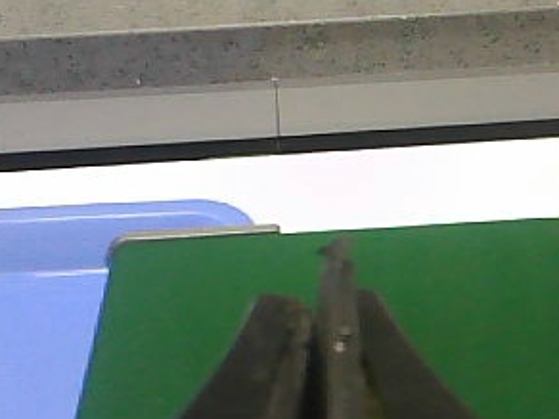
Q1. Point (460,207) — depth?
A1. Around 55.6cm.

Q2. How much distance separates the camera from point (14,387)?
A2. Around 46.4cm.

Q3. From where this photo was taken, how far away is point (469,79)?
A3. Around 58.5cm.

Q4. need distance point (469,79) to point (544,305)
A4. Around 23.3cm.

Q5. Is point (406,393) further away from the camera than point (533,383)?
A5. No.

Q6. Is point (544,305) at a shallower depth than point (473,0)?
A6. Yes.

